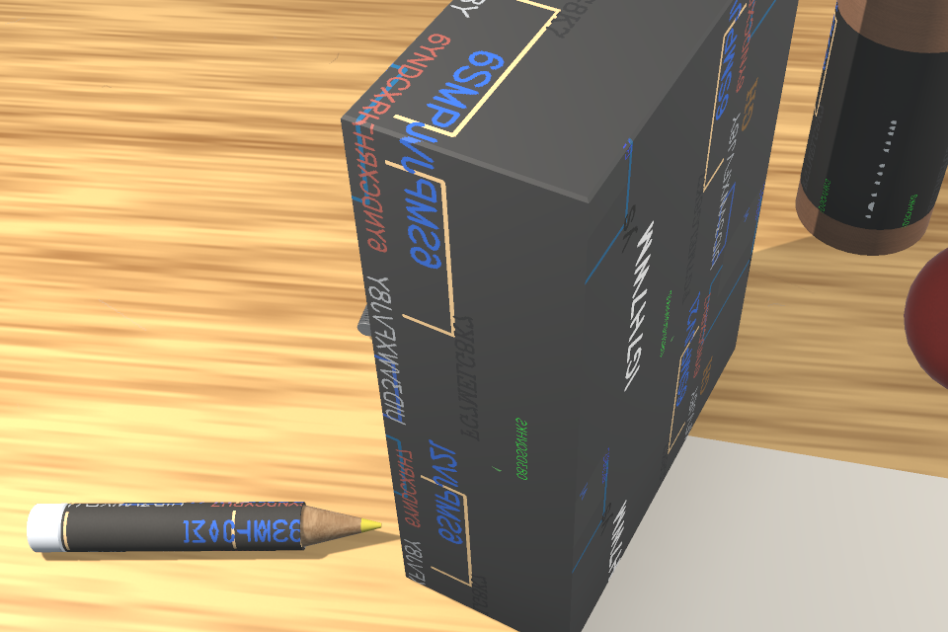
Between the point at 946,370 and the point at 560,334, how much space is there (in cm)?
21.6

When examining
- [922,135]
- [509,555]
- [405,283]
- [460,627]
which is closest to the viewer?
[405,283]

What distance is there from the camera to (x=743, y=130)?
37.2 centimetres

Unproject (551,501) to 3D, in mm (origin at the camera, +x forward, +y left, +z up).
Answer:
(353, -21, -51)

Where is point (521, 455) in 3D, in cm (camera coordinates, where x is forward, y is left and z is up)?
(34.4, -1.3, -3.8)

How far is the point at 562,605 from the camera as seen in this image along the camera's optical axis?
39.1cm

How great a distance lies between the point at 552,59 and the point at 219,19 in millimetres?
402

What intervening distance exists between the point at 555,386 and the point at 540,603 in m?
0.110

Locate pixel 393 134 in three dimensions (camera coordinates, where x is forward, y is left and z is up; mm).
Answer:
(281, 18, 40)

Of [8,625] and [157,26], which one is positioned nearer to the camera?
[8,625]

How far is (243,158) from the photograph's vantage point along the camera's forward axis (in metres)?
0.584

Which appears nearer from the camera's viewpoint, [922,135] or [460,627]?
[460,627]

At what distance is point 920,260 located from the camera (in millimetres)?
527

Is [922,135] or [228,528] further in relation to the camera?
[922,135]

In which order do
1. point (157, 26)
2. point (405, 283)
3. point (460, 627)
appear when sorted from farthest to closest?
point (157, 26) > point (460, 627) > point (405, 283)

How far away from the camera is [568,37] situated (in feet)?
0.990

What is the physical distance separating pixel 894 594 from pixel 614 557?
9.3 cm

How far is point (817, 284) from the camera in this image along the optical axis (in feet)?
1.704

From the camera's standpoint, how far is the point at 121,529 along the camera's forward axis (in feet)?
1.426

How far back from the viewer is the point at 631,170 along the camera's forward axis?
28.4 centimetres

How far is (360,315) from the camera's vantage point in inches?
20.34

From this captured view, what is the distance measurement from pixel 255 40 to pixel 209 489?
10.68 inches

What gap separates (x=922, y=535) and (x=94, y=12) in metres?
0.479
